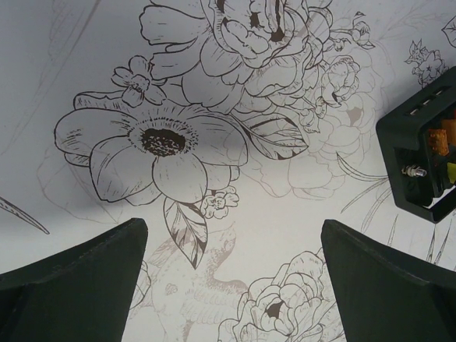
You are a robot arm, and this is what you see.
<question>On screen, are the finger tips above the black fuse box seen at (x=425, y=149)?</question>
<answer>No.</answer>
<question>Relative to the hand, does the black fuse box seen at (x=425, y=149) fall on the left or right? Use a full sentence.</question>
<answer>From the hand's current position, the black fuse box is to the right.</answer>
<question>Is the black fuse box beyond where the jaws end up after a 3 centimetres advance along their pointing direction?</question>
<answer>yes</answer>
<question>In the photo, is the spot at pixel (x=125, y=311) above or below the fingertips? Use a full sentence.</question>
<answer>The spot at pixel (x=125, y=311) appears below the fingertips in the photo.</answer>
